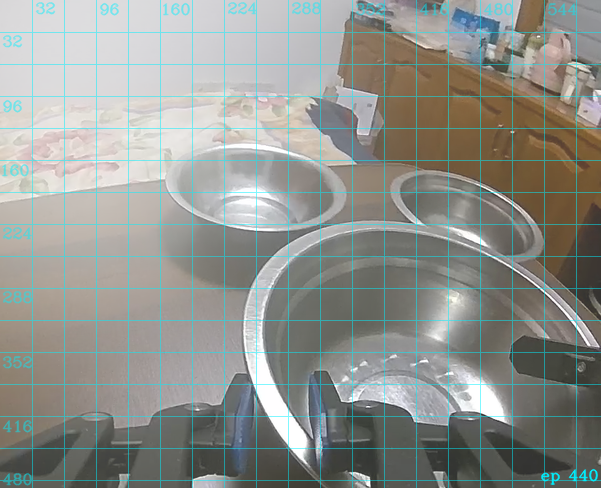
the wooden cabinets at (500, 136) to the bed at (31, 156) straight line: 133.2 cm
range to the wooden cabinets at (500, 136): 136.6 cm
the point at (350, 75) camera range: 210.8 cm
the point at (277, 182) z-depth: 37.2 cm
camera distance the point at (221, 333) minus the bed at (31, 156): -68.2 cm
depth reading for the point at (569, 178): 115.2 cm
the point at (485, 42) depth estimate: 149.1 cm
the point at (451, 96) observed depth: 153.7 cm
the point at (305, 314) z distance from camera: 20.2 cm
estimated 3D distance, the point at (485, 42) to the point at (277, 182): 148.2 cm
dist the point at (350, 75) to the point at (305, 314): 209.3 cm
